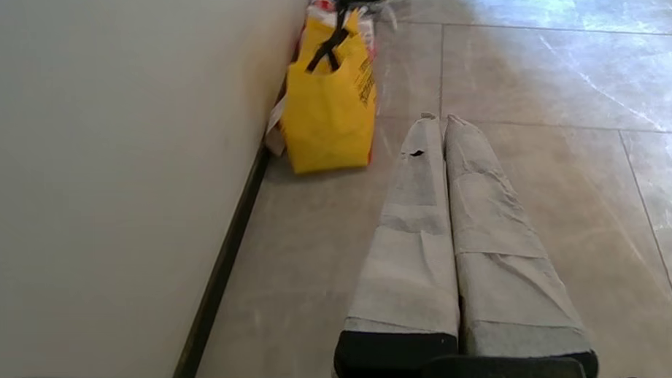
The longest measurement of the bag is around 29.3 cm.
The bag appears at a camera distance of 86.6 cm.
